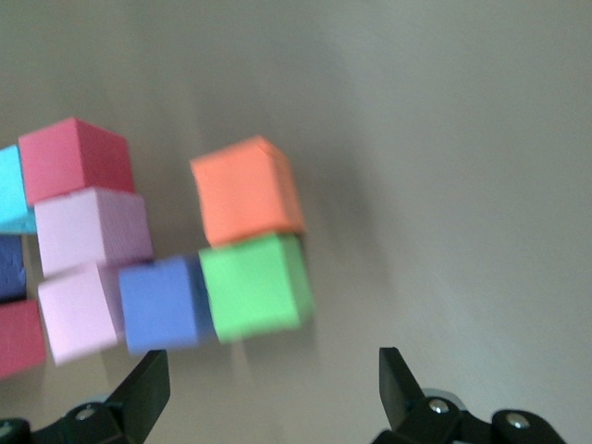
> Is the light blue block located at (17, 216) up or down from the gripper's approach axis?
In the gripper's own frame, the vertical direction toward the light blue block located at (17, 216) is up.
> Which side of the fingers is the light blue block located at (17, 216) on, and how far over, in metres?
Roughly 0.222 m left for the light blue block located at (17, 216).
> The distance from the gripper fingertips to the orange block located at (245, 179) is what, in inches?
Something like 4.9 in.
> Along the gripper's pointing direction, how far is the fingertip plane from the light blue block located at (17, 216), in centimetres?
I'd say 14.0 cm.
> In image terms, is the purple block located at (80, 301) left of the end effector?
yes
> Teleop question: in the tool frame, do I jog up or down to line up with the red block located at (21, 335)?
In the gripper's own frame, pointing straight at the red block located at (21, 335) requires the gripper to move down.
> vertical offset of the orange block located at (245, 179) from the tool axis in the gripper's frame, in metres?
In the gripper's own frame, the vertical correction needed to align with the orange block located at (245, 179) is 0.080 m up.
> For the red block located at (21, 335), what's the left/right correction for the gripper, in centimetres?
Just about 24.9 cm left.
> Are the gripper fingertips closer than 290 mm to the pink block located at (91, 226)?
yes
